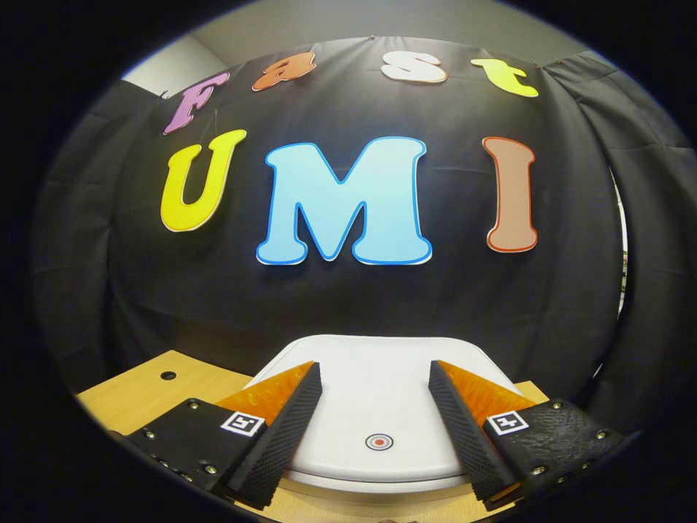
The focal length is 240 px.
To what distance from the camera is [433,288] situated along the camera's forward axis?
0.41 metres

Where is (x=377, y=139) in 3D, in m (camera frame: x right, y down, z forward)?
(0.049, -0.272, 0.394)

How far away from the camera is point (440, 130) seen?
379 millimetres

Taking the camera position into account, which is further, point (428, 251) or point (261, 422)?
point (428, 251)

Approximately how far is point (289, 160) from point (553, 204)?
606 mm

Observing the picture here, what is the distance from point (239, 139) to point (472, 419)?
0.64 m

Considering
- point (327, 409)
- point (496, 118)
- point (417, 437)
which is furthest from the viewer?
point (496, 118)

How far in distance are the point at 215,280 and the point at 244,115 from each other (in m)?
0.48

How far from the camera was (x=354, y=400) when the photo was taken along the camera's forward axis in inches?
5.17

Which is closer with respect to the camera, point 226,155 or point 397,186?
point 397,186

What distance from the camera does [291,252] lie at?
1.394ft

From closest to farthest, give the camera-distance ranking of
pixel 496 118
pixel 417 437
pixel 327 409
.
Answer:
1. pixel 417 437
2. pixel 327 409
3. pixel 496 118

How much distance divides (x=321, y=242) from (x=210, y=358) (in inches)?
20.05

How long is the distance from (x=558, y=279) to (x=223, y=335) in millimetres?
842

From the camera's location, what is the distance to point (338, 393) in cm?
14.0

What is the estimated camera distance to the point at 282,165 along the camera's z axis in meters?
0.42

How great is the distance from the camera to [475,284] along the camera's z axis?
412 mm

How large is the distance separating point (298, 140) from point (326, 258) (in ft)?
0.97

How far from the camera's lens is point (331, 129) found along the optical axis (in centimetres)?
41.2

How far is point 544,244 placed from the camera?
15.14 inches

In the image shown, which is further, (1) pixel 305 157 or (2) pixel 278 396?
(1) pixel 305 157

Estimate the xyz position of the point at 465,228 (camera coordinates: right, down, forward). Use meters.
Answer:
(0.219, -0.073, 0.390)

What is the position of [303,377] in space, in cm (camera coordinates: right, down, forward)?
(-3.0, 8.0, 12.4)
